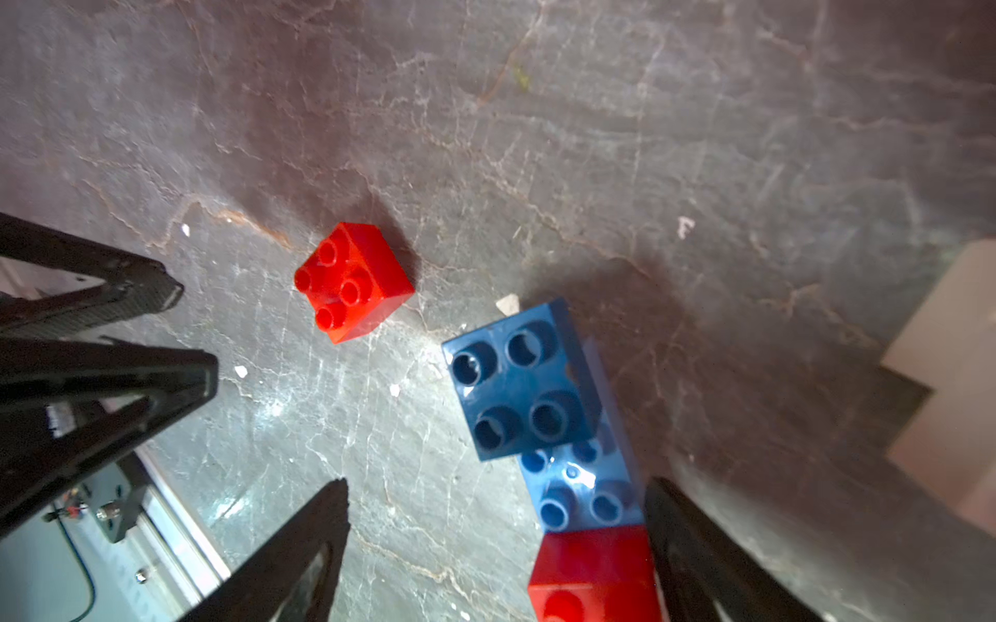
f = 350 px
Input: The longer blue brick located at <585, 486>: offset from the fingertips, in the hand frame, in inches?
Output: right: 1.0 / up: 0.0 / forward: 0.2
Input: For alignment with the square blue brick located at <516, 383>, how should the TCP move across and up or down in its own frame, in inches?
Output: right: 0.2 / up: 1.3
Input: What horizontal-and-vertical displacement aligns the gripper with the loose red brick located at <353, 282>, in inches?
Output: left: 1.9 / up: 1.6
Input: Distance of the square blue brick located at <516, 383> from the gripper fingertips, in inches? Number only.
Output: 1.4
